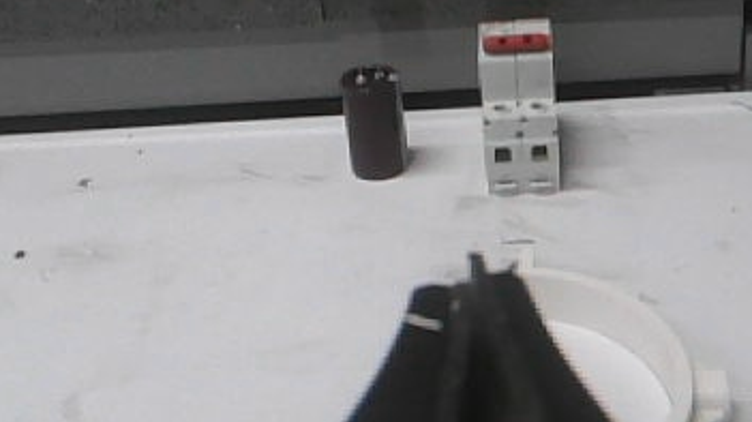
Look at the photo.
What's the physical length of the white breaker? [cm] Digits only. 8.1
Estimate the physical length of the dark cylinder from the picture. [cm] Digits only. 5.6
Let me check the distance from the white breaker at [515, 48] to the dark cylinder at [371, 97]. [cm] Digits only. 7.5
For my lab report, what is the width of the dark cylinder? [cm] Digits only. 2.7
width of the white breaker? [cm] Digits only. 3.3
Give me the depth of the dark cylinder. [cm] Digits only. 51.0
